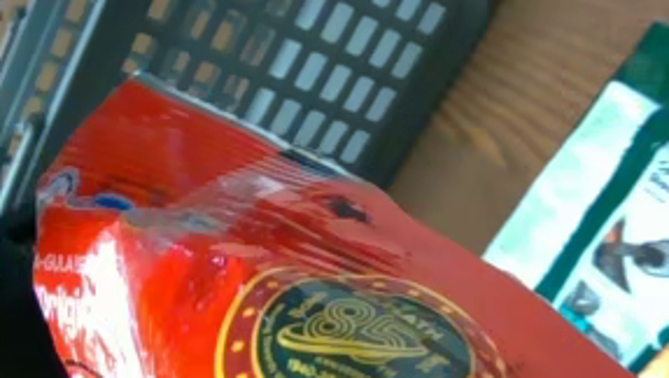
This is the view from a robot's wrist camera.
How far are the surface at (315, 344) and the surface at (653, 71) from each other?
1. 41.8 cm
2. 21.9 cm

1.

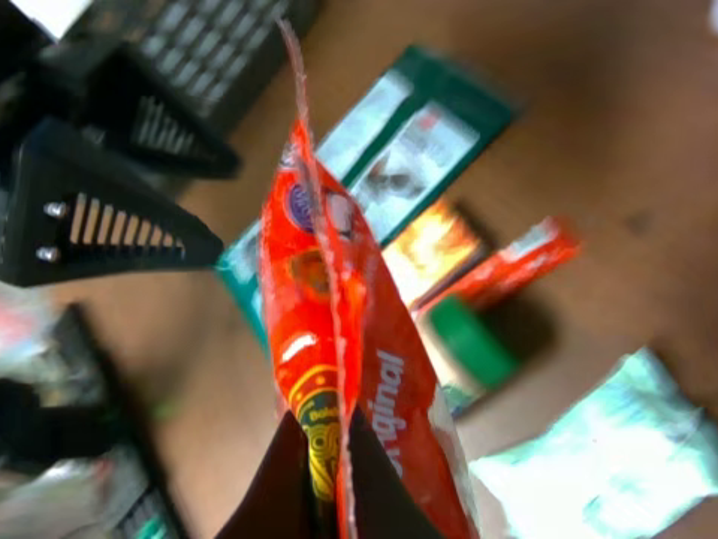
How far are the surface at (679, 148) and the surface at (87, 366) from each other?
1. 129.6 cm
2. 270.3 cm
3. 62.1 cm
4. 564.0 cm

3.

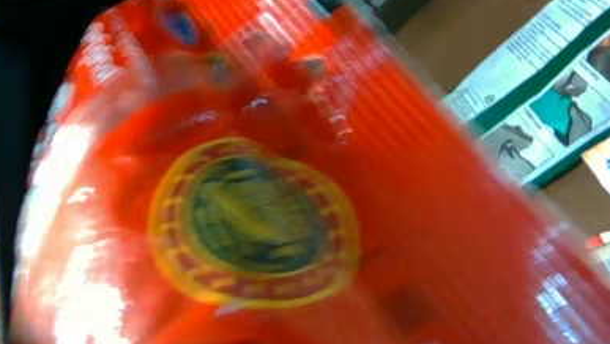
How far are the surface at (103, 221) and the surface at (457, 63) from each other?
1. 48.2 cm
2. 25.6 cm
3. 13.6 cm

1.

